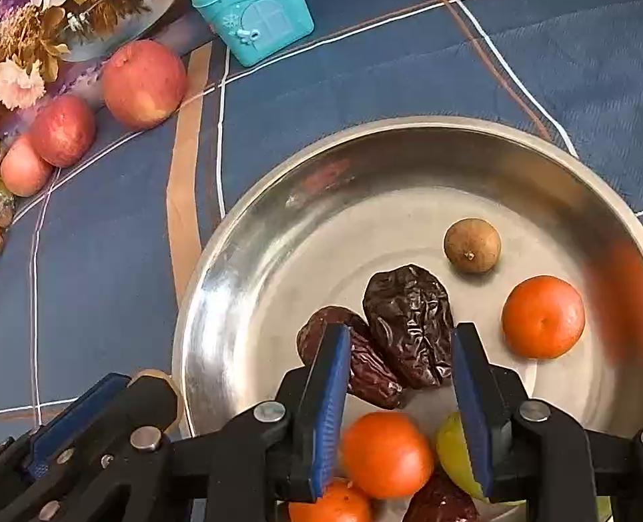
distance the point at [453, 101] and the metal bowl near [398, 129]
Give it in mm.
56mm
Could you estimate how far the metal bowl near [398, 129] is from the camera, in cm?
19.3cm
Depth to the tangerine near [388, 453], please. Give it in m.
0.141m
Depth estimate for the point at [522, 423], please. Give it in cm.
6.8cm
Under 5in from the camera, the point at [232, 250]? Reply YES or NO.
NO
